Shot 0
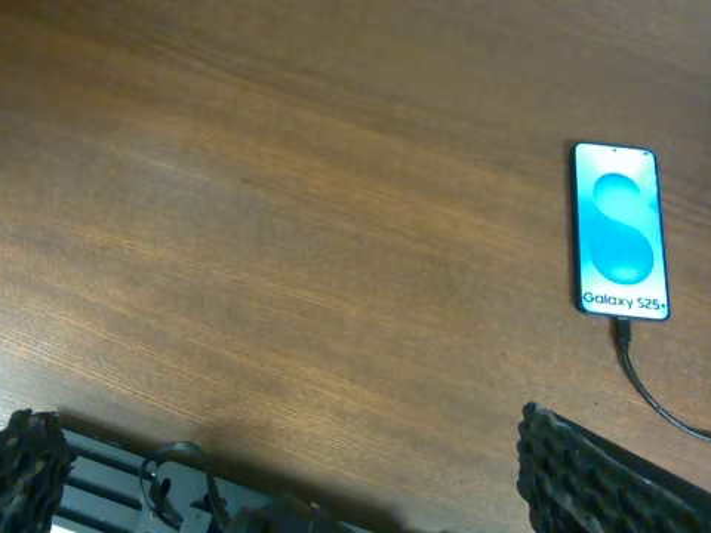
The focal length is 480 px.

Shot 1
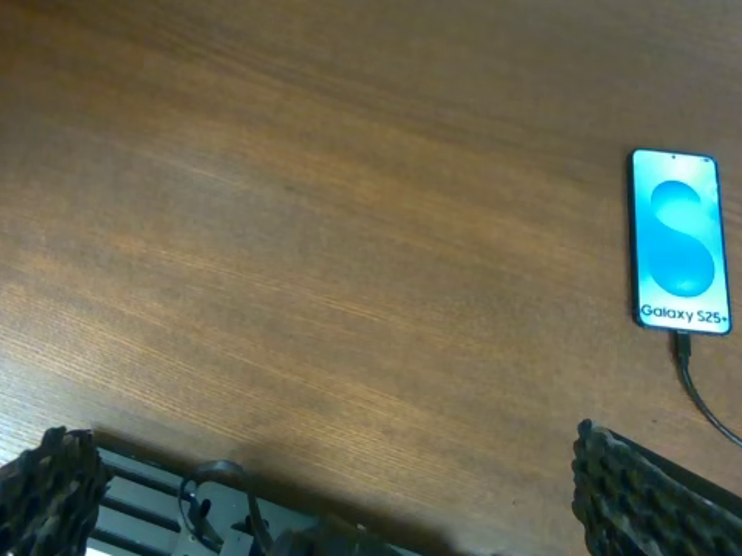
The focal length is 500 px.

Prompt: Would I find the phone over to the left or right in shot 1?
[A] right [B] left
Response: [A] right

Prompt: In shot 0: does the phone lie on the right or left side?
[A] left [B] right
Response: [B] right

